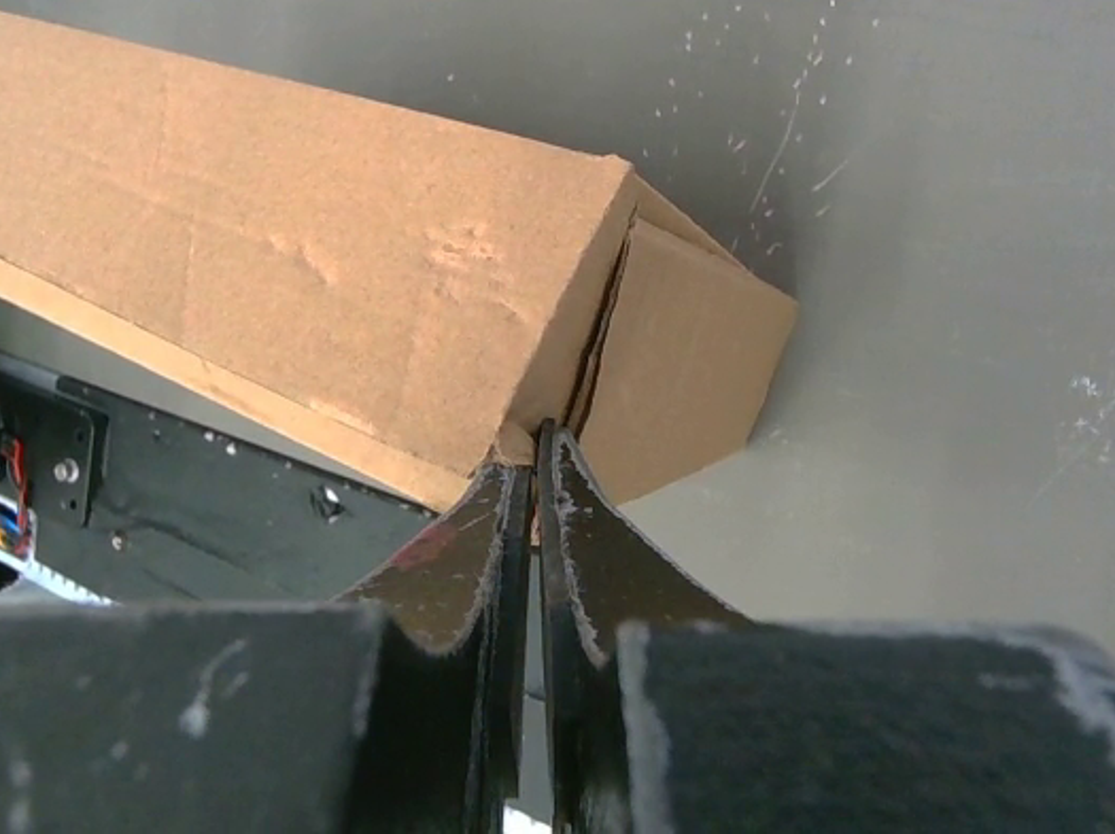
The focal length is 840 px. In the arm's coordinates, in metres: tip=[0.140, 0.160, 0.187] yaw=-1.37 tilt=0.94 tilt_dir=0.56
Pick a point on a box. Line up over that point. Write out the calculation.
Box: pixel (400, 287)
Spot straight below the gripper: (612, 422)
Gap right in the picture ≈ -0.019 m
Gap up in the picture ≈ 0.027 m
Picture right, in the arm's axes = (cos(yaw), sin(yaw)) = (cos(-1.37), sin(-1.37)) = (0.199, -0.980)
Picture up, in the arm's axes = (-sin(yaw), cos(yaw)) = (0.980, 0.199)
Move = gap right * picture right + gap up * picture up = -0.019 * (0.199, -0.980) + 0.027 * (0.980, 0.199) = (0.023, 0.024) m
Goal = tip + move = (0.140, 0.160) + (0.023, 0.024) = (0.163, 0.184) m
Distance to move = sqrt(0.023^2 + 0.024^2) = 0.033 m
Lined up before moving (within 0.02 m)? 0.033 >= 0.02, so no
